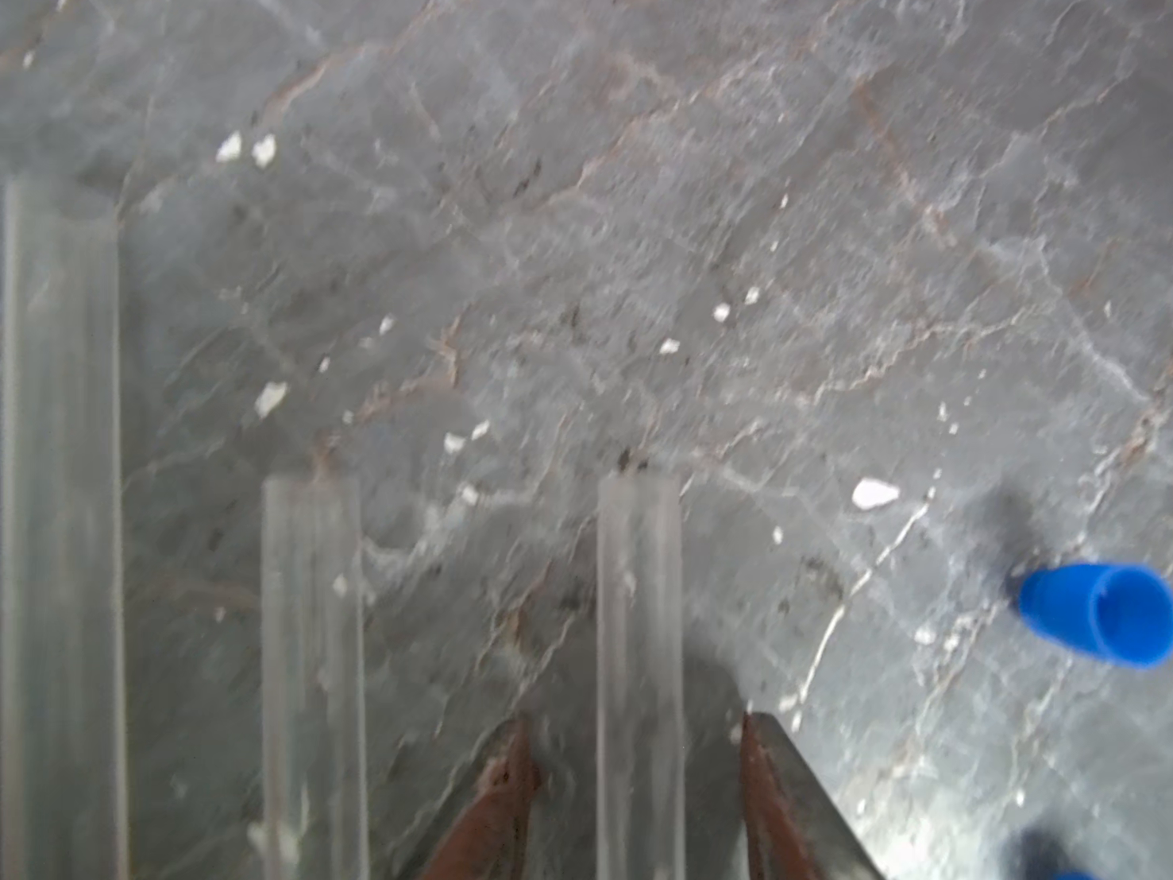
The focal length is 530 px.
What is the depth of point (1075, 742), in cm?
10.1
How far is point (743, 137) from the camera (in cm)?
11.9
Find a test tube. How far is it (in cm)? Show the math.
Location: (642, 825)
Endpoints: (597, 710), (682, 710)
Size in pixels = 682 − 597 = 85 px
Actual size ≈ 1.6 cm
Distance from the camera = focal length × actual size / size in pixels = 530 × 1.6 / 85 = 10.0 cm
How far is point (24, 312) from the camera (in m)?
0.107
